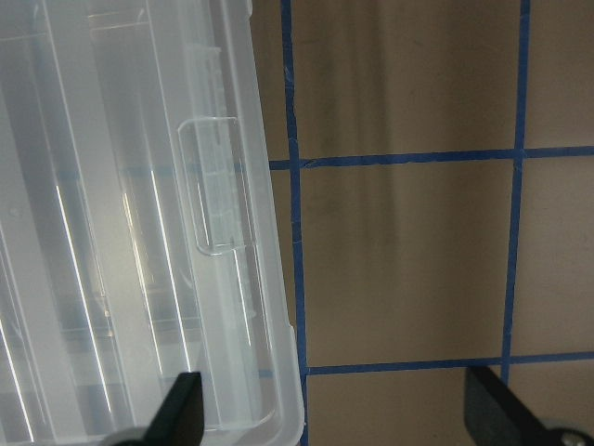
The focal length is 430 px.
Question: Distance of the surface at (261, 45) from the lens?
Answer: 425 mm

Question: How far off is the surface at (390, 268) from whoever took this picture?
Answer: 476 mm

Question: Judge whether the surface at (356, 247) lies more than 610 mm away from the camera.
Answer: nope

Question: Tell me how far into the scene the surface at (464, 354) sits, measured from the camera.
Answer: 500 mm

Question: The surface at (280, 101): more than 560 mm from the lens or not?
Answer: nope

